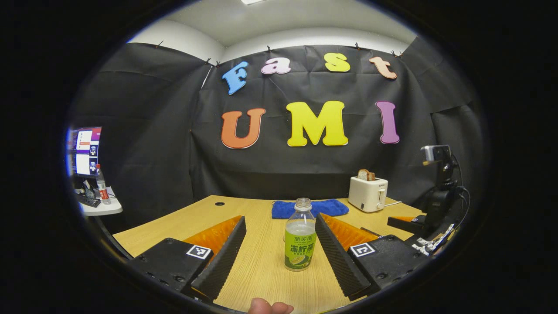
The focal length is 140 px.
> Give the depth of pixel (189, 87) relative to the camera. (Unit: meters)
0.792 m
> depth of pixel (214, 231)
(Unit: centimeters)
9.9 cm
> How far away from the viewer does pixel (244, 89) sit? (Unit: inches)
32.8 in
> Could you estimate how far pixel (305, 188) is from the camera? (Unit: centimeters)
71.3 cm
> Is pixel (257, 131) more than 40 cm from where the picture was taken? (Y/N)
Y
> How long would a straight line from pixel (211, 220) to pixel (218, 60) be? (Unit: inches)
57.9 in
